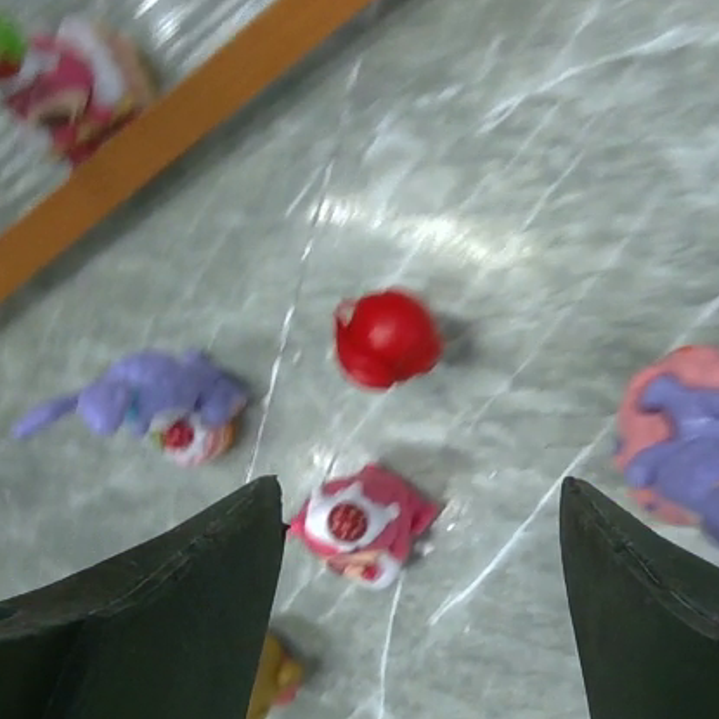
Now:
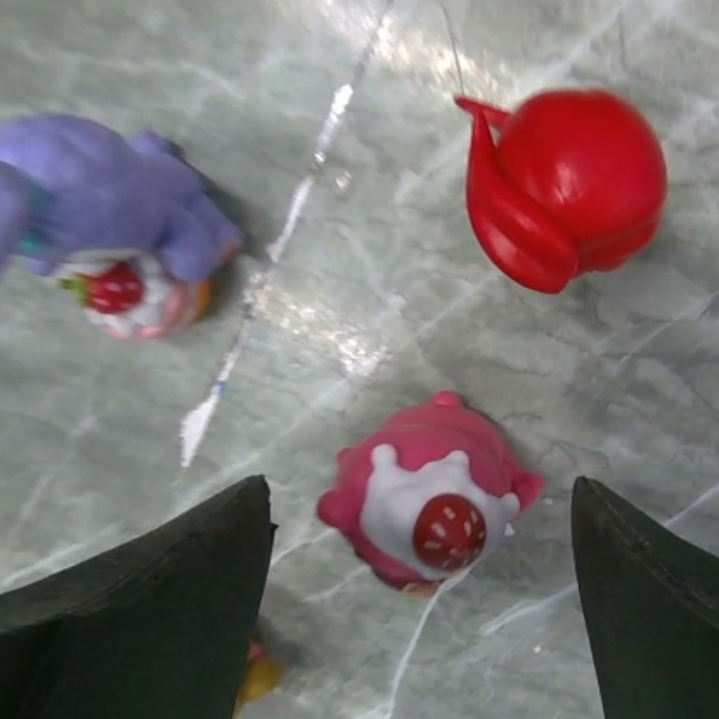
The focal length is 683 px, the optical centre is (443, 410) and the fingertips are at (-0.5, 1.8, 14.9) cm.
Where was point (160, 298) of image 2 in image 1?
[202, 437]
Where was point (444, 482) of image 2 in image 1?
[343, 497]
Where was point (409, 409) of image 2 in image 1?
[349, 476]
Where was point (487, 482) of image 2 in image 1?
[376, 497]
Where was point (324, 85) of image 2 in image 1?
[280, 307]
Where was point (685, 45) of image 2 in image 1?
[457, 251]
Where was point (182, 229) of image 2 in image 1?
[209, 396]
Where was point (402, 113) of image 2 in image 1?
[323, 313]
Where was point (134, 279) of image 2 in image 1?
[186, 428]
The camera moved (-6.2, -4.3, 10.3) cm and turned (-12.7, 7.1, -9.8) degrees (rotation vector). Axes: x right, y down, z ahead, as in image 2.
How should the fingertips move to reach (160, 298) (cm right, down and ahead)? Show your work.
Match in image 1: (202, 437)
Lens distortion: small
With the camera's turn undone = (202, 437) rotated by (12.7, -7.1, 9.8) degrees = (107, 229)
Parallax in y = 229 - 298 = -69 px
Pixels from centre = 229 - 410 = -181 px
Depth = (focal length * move down - pixels from centre * move ahead) / parallax = (683 * (-4.3) - (-181) * 10.3) / (-69) = (-2936.9 - (-1864.3)) / (-69) = -1072.6 / (-69) = 15.5 cm
Right of the camera = (x - centre x) * depth / focal length = (160 - 443) * 15.5 / 683 = -6.4 cm
Down from the camera = (y - centre y) * depth / focal length = (298 - 410) * 15.5 / 683 = -2.5 cm
From the fingertips = (right, down, depth) - fingertips = (-6.4, -2.5, 15.5) - (-0.5, 1.8, 14.9) = (-5.9, -4.3, 0.6) cm
If I closed now, would that point be between the fingertips? no
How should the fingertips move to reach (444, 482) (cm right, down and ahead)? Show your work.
Match in image 1: (343, 497)
Lens distortion: small
With the camera's turn undone = (343, 497) rotated by (12.7, -7.1, 9.8) degrees = (254, 320)
Parallax in x = 254 - 444 = -190 px
Pixels from centre = 254 - 443 = -189 px
Depth = (focal length * move right - pixels from centre * move ahead) / parallax = (683 * (-6.2) - (-189) * 10.3) / (-190) = (-4234.6 - (-1946.7)) / (-190) = -2287.9 / (-190) = 12.0 cm
Right of the camera = (x - centre x) * depth / focal length = (444 - 443) * 12.0 / 683 = 0.0 cm
Down from the camera = (y - centre y) * depth / focal length = (482 - 410) * 12.0 / 683 = 1.3 cm
From the fingertips = (right, down, depth) - fingertips = (0.0, 1.3, 12.0) - (-0.5, 1.8, 14.9) = (0.5, -0.5, -2.9) cm
If I closed now, would that point be between the fingertips? no
